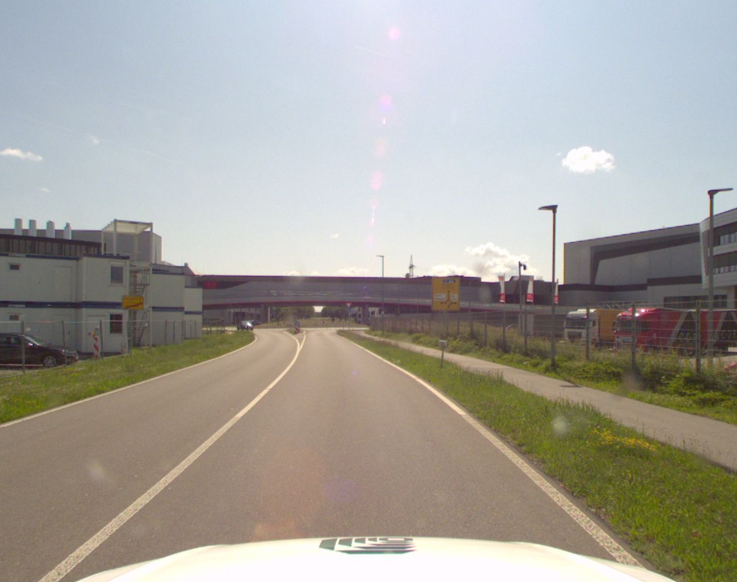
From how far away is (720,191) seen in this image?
50.7ft

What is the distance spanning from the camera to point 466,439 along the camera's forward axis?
7178 mm

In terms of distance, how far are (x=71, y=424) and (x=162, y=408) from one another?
1652mm

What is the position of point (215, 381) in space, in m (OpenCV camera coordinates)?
(-4.10, 2.39, 15.11)

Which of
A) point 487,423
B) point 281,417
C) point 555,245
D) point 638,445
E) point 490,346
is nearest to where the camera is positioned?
point 638,445

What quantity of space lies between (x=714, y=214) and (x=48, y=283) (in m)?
32.6

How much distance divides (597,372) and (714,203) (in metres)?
5.39

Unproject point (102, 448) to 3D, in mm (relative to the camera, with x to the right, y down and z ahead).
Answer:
(-3323, 1947, 7011)

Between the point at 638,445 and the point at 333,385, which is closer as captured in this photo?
the point at 638,445

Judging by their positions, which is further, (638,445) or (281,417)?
(281,417)

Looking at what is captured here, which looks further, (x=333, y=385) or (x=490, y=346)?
(x=490, y=346)

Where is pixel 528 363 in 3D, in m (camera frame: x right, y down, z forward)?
(5.56, 2.53, 20.09)

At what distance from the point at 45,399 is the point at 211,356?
14047 millimetres

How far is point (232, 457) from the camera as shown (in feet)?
21.4

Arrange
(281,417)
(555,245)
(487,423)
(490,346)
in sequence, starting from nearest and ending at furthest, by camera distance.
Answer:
1. (487,423)
2. (281,417)
3. (555,245)
4. (490,346)

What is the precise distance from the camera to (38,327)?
3243 cm

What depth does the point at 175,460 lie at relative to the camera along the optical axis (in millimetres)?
6319

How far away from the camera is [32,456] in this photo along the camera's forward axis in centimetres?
657

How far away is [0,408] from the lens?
373 inches

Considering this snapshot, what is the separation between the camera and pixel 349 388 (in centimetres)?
1290

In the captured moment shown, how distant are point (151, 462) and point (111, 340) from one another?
28.8 metres

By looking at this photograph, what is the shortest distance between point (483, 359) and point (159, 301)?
93.5 ft

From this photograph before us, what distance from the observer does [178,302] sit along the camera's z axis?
44.1 metres
